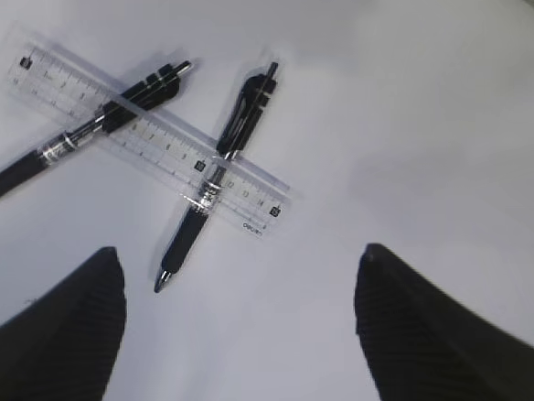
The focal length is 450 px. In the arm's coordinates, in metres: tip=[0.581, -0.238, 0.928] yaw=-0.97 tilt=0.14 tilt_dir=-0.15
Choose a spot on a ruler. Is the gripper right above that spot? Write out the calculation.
Ruler: at (43, 75)
Spot straight below the gripper: (210, 131)
Offset right in the image: about -0.082 m
Offset up in the image: about 0.032 m
Image right, in the arm's axes = (cos(yaw), sin(yaw)) = (cos(-0.97), sin(-0.97)) = (0.565, -0.825)
Image up, in the arm's axes = (-sin(yaw), cos(yaw)) = (0.825, 0.565)
Move = offset right * image right + offset up * image up = -0.082 * (0.565, -0.825) + 0.032 * (0.825, 0.565) = (-0.020, 0.086) m
Target = tip + move = (0.581, -0.238) + (-0.020, 0.086) = (0.561, -0.152) m
Length of the move = sqrt((-0.020)^2 + 0.086^2) = 0.088 m
Lined up (within 0.02 m)? 0.088 >= 0.02, so no
